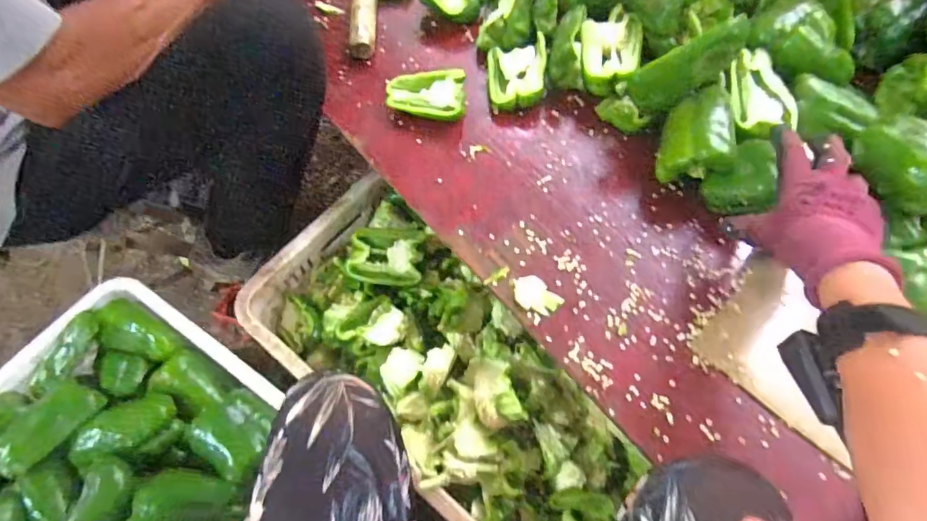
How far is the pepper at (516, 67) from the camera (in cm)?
61.9
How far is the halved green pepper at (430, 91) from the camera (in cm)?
60.9
